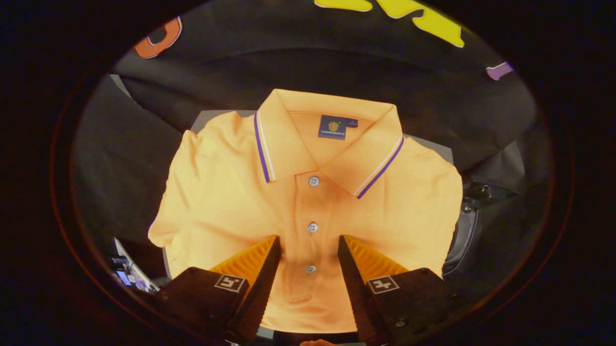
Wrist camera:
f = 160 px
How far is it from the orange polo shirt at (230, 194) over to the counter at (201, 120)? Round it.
Approximately 14 cm
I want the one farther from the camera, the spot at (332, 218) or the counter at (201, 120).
The counter at (201, 120)
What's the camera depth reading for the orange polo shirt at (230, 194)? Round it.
Approximately 14 cm
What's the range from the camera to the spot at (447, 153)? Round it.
Approximately 16 cm
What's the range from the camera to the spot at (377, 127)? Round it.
Approximately 14 cm
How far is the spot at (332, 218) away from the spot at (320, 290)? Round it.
Approximately 8 cm
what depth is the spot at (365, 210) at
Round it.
Approximately 13 cm
